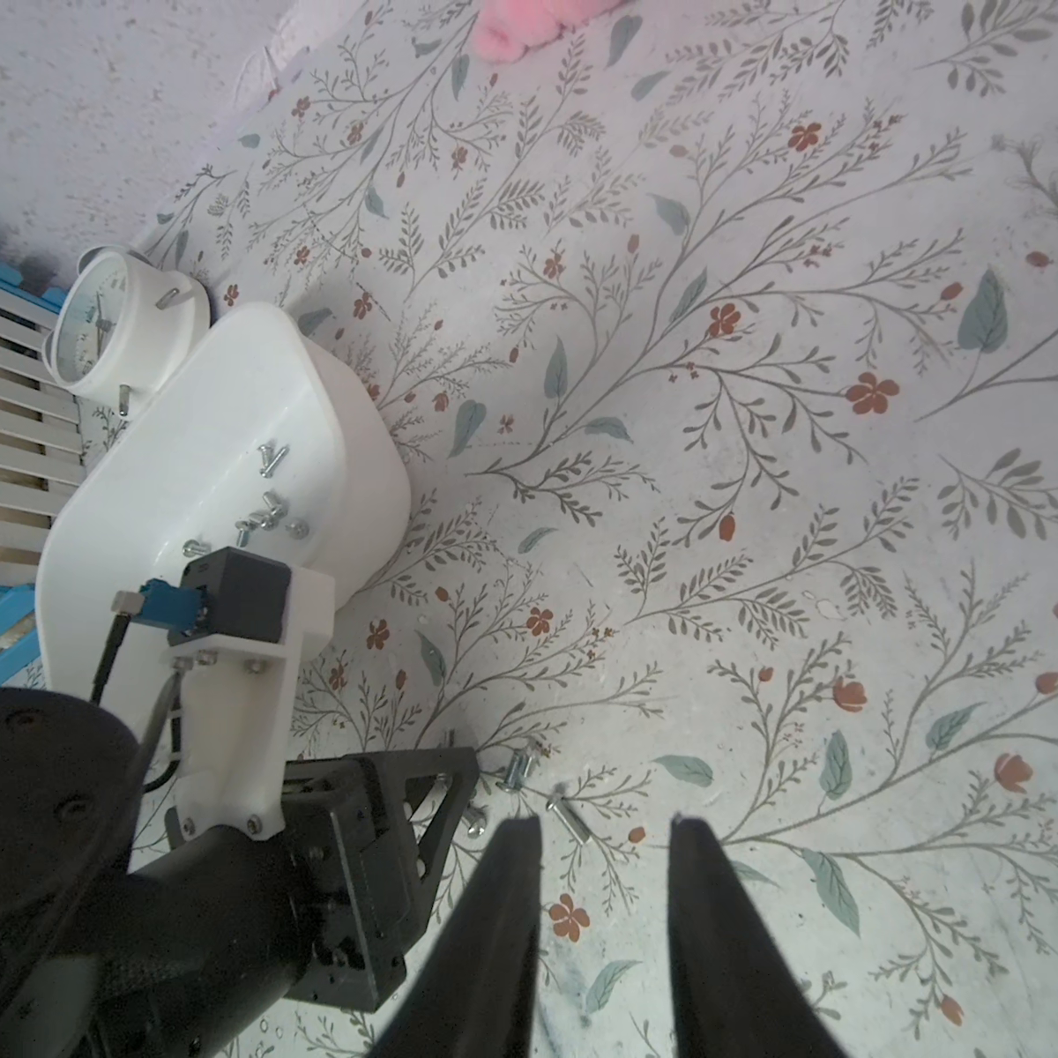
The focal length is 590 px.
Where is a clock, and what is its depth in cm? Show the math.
Location: (135, 310)
Opposite edges: (96, 402), (155, 268)
Apparent size = √((155 - 96)² + (402 - 268)²) = 146 px
Physical size ≈ 9.8 cm
Distance = focal length · physical size / apparent size = 590 · 9.8 / 146 = 39.6 cm
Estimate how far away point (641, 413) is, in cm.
29.3
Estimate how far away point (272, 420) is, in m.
0.393
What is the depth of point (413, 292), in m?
0.373
